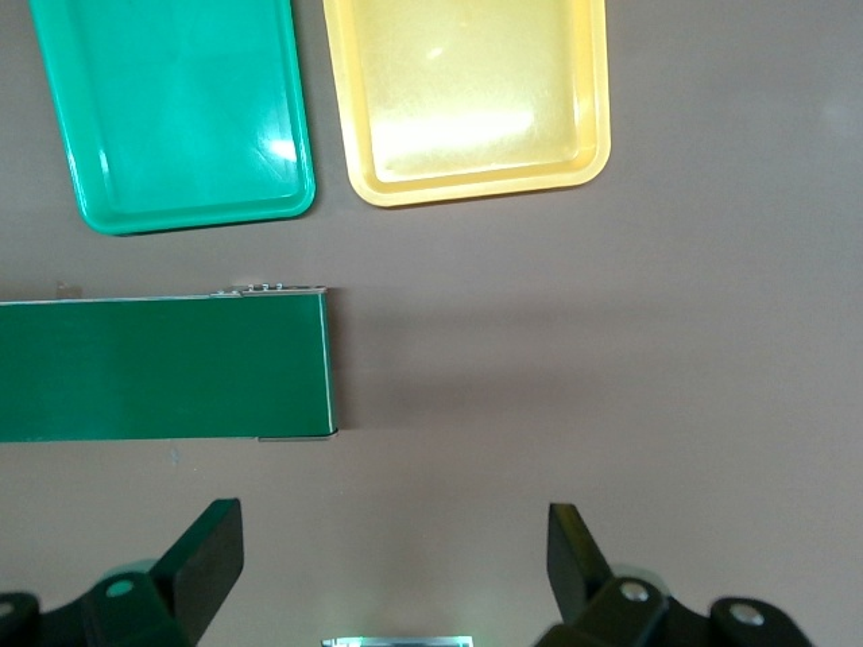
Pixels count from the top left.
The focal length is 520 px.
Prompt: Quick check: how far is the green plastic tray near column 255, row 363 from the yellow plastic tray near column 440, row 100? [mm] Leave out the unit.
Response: 330

